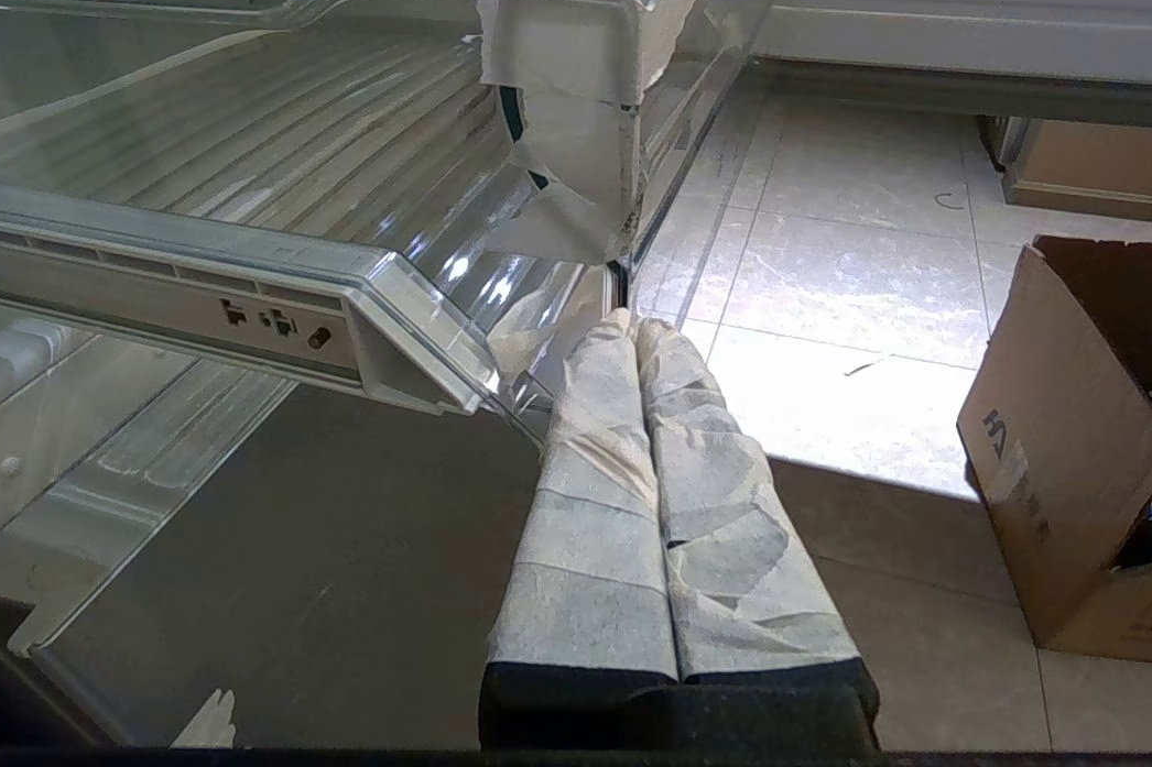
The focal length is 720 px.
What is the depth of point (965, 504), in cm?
113.5
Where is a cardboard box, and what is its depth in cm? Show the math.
Position in the image: (1131, 319)
Edges: (1117, 243), (1117, 657)
Size in pixels = 657 - 243 = 414 px
Physical size ~ 56.9 cm
Depth = focal length * physical size / size in pixels = 720 * 56.9 / 414 = 99.0 cm
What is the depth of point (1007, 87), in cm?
49.1
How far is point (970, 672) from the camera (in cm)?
93.3
